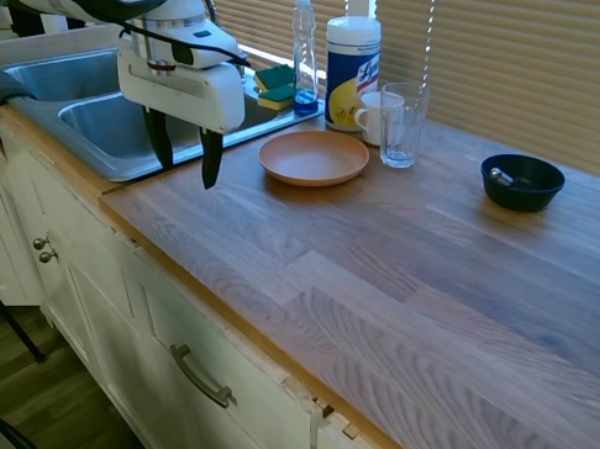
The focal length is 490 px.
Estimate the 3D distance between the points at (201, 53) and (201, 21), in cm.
6.1
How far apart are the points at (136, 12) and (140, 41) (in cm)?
7.8
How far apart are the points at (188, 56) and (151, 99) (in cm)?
12.5
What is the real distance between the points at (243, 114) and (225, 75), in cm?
5.3
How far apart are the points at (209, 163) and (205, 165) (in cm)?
0.7
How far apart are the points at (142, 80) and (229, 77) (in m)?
0.141
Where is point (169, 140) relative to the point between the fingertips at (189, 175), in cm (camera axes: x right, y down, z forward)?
-2.8, -5.1, 0.2
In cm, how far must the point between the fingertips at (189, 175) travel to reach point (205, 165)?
6.2
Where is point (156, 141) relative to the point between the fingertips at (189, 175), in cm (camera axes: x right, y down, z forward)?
-4.4, -4.8, -0.8
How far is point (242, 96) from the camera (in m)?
0.575
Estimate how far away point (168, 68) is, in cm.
57.1
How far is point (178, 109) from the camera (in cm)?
60.3
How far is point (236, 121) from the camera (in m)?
0.577
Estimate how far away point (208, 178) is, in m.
0.643
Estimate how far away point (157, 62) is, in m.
0.570
